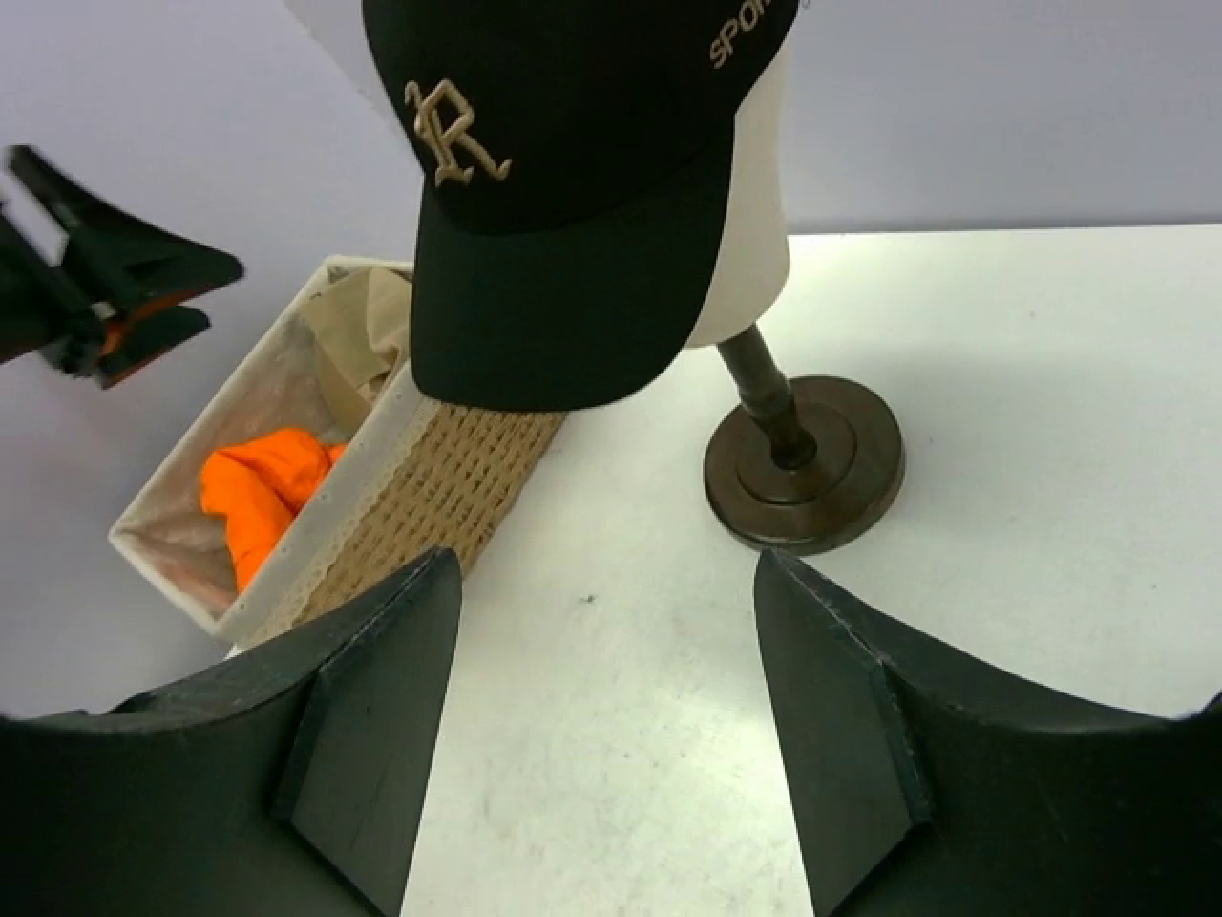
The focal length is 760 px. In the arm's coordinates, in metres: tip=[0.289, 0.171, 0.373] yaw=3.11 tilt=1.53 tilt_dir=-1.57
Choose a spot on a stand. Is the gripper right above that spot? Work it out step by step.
Stand: pixel (804, 463)
Going straight down, the gripper lands at: (922, 853)
Offset right in the picture ≈ -0.019 m
Offset up in the picture ≈ 0.258 m
Picture right, in the arm's axes = (cos(yaw), sin(yaw)) = (cos(3.11), sin(3.11)) = (-1.000, 0.032)
Picture up, in the arm's axes = (-sin(yaw), cos(yaw)) = (-0.032, -1.000)
Move = offset right × picture right + offset up × picture up = -0.019 × (-1.000, 0.032) + 0.258 × (-0.032, -1.000) = (0.011, -0.259) m
Target = tip + move = (0.289, 0.171) + (0.011, -0.259) = (0.300, -0.088) m
Distance to move = √(0.011² + (-0.259)²) = 0.259 m
Lined up (within 0.02 m)? 0.259 ≥ 0.02, so no
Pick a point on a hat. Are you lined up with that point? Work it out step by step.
Hat: pixel (569, 123)
Going straight down, the gripper lands at: (922, 853)
Offset right in the picture ≈ -0.017 m
Offset up in the picture ≈ 0.188 m
Picture right, in the arm's axes = (cos(yaw), sin(yaw)) = (cos(3.11), sin(3.11)) = (-1.000, 0.032)
Picture up, in the arm's axes = (-sin(yaw), cos(yaw)) = (-0.032, -1.000)
Move = offset right × picture right + offset up × picture up = -0.017 × (-1.000, 0.032) + 0.188 × (-0.032, -1.000) = (0.011, -0.189) m
Target = tip + move = (0.289, 0.171) + (0.011, -0.189) = (0.300, -0.018) m
Distance to move = √(0.011² + (-0.189)²) = 0.189 m
Lined up (within 0.02 m)? 0.189 ≥ 0.02, so no
